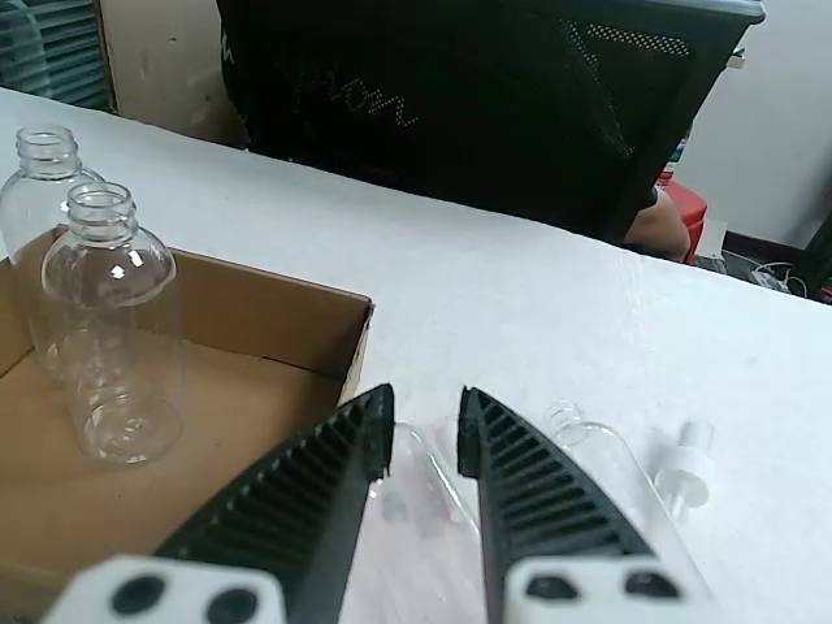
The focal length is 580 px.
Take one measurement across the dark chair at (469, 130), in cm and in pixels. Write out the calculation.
Actual span ≈ 47.3 cm
Endpoints: (247, 130), (689, 130)
Span in the image = 689 − 247 = 442 px
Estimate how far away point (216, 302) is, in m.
0.28
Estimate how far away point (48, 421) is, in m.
0.24
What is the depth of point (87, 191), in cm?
19.9
